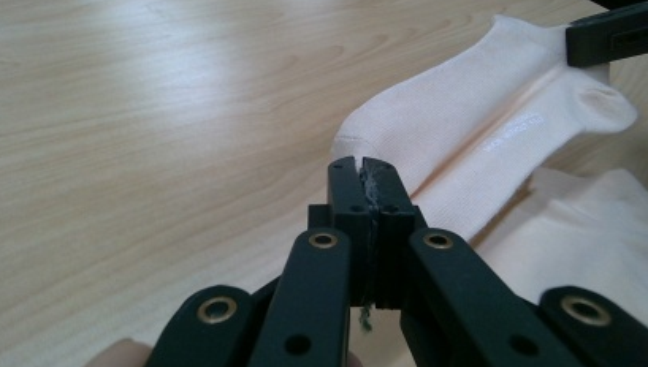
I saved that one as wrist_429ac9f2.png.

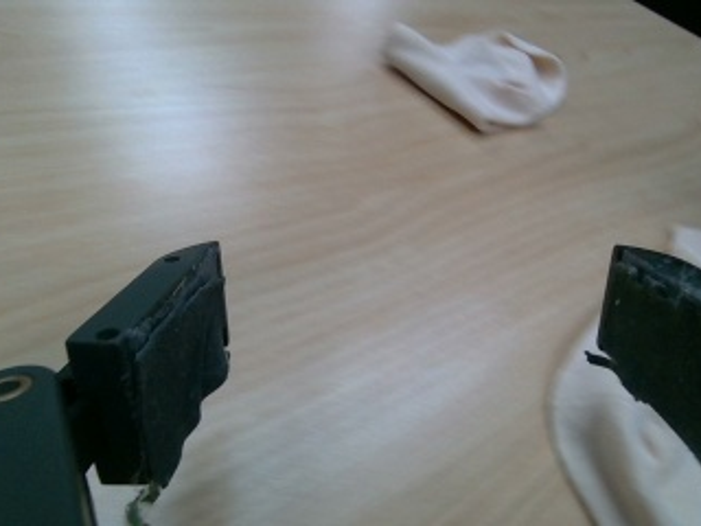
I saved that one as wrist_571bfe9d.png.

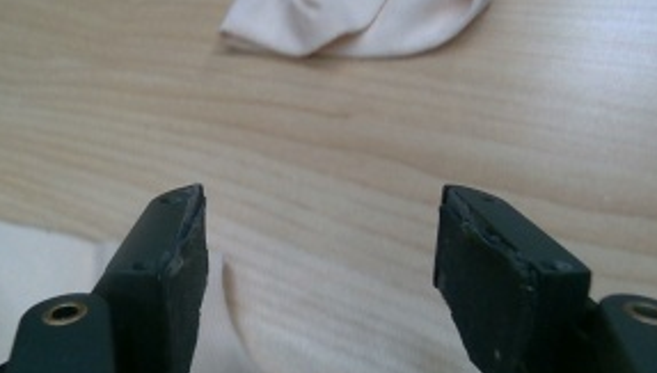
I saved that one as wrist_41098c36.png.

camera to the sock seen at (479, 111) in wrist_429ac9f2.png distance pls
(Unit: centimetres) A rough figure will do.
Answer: Looks like 15 cm.
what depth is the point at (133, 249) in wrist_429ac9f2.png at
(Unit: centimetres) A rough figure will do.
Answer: Around 15 cm.
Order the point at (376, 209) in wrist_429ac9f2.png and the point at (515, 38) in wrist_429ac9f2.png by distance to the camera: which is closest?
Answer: Closer: the point at (376, 209) in wrist_429ac9f2.png
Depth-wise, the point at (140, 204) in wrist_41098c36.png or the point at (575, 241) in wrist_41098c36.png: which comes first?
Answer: The point at (575, 241) in wrist_41098c36.png is closer to the camera.
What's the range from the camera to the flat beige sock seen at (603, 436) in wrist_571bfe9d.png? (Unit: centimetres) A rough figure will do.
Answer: Close to 15 cm.
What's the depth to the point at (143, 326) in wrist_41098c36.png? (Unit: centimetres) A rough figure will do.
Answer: The point at (143, 326) in wrist_41098c36.png sits about 7 cm away.
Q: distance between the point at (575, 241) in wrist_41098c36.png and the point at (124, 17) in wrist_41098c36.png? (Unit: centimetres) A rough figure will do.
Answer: About 23 cm.
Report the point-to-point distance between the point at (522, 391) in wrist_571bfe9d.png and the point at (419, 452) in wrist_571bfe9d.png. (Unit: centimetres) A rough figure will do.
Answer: 4 cm or so.
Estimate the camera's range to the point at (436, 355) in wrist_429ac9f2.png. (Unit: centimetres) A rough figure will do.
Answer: The depth is 7 cm.
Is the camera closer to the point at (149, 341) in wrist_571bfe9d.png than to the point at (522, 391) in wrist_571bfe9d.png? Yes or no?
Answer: yes
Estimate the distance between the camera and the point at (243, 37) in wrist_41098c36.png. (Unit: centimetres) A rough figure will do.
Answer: That's 21 cm.
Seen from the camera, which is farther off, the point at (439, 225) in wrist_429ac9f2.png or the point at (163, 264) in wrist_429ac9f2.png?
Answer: The point at (163, 264) in wrist_429ac9f2.png is deeper.
